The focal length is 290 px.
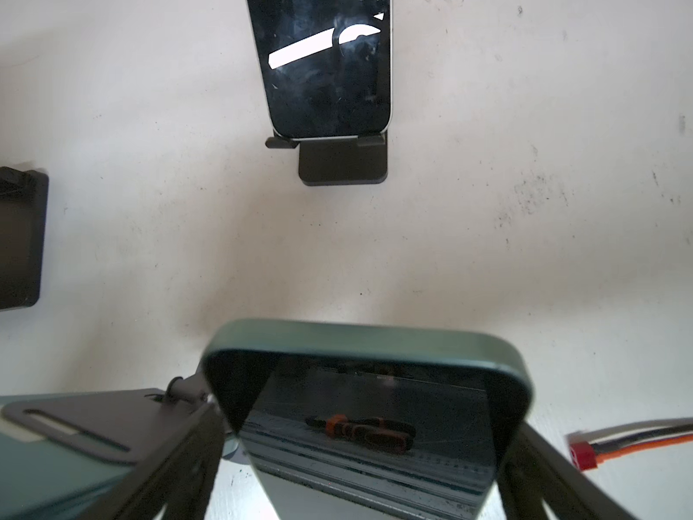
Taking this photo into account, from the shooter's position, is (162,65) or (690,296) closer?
(690,296)

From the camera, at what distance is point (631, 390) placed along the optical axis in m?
0.185

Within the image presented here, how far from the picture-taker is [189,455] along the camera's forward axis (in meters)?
0.079

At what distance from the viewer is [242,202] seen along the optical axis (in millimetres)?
250

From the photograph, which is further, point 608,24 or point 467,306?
point 608,24

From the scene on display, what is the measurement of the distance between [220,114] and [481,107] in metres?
0.229

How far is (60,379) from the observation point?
9.64 inches

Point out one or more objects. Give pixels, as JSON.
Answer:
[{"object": "phone", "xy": [362, 355]}]

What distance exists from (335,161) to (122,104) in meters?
0.228

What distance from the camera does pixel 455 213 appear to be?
0.222 metres

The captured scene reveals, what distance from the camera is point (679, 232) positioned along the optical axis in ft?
0.646

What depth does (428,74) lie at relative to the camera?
246mm

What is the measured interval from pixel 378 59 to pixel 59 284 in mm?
313

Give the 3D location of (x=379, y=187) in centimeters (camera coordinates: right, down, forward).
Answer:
(2.7, -5.5, 23.4)

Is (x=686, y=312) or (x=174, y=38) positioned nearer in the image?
(x=686, y=312)

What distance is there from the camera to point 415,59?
0.251 m

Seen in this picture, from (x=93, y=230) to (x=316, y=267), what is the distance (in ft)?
0.688

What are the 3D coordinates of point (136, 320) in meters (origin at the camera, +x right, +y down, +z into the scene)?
(-0.172, 0.046, 0.244)
